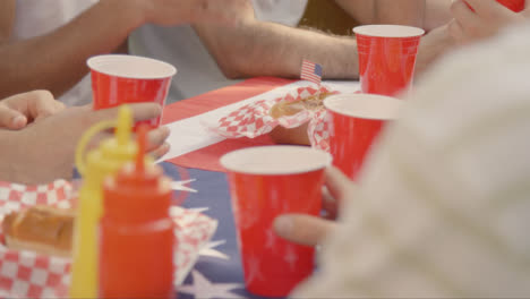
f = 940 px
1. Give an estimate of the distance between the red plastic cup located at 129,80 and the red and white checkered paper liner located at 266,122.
0.315 meters
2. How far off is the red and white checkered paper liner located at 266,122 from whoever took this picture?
1.324 meters
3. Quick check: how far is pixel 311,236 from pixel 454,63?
0.245 meters
